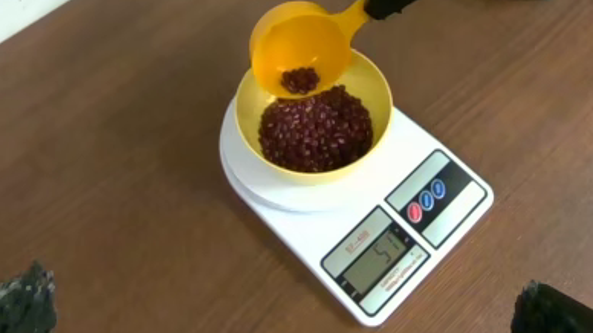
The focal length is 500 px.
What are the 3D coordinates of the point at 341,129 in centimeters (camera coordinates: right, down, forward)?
(3.7, -3.1, 40.6)

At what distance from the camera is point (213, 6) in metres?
0.541

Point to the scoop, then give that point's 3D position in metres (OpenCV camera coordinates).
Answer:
(298, 48), at (0.001, -0.077, 0.320)

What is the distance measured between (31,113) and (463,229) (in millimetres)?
421

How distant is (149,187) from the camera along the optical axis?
0.447 m

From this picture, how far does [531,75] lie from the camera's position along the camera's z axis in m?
0.475

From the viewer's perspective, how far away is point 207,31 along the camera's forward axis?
52.5 cm

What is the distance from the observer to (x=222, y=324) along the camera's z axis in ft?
1.283

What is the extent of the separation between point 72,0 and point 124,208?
27.8 centimetres

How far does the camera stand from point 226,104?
48.1 cm

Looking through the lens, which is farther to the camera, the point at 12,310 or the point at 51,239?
the point at 51,239

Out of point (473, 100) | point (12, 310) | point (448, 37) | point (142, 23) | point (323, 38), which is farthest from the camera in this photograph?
point (142, 23)

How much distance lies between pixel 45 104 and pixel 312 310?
334 mm

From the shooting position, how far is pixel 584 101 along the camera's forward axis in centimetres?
45.9

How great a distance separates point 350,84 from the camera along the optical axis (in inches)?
16.32

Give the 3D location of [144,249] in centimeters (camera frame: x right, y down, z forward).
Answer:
(-12.8, 6.9, 42.1)

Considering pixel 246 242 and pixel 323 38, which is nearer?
pixel 323 38

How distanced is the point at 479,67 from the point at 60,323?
1.429 ft
